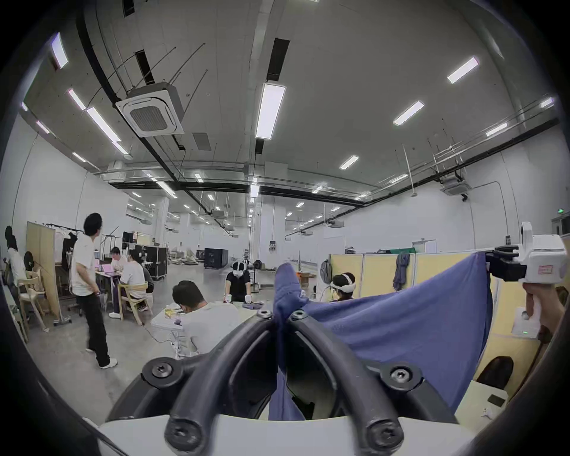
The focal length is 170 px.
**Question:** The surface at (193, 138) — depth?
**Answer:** Around 199.9 inches

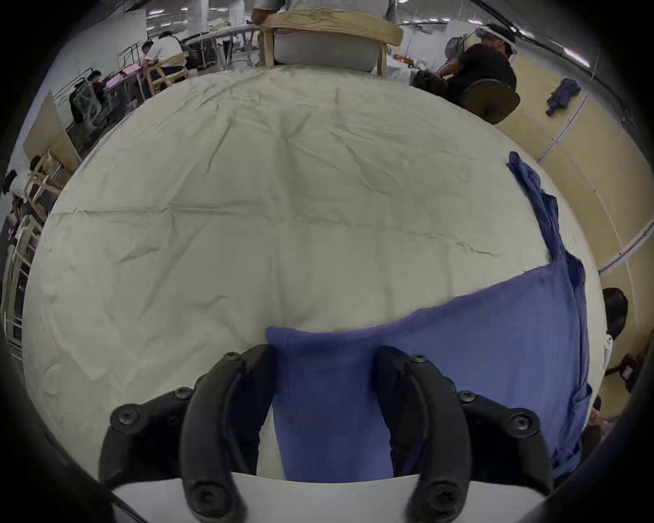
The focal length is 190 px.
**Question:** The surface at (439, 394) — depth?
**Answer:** Around 2.6 inches

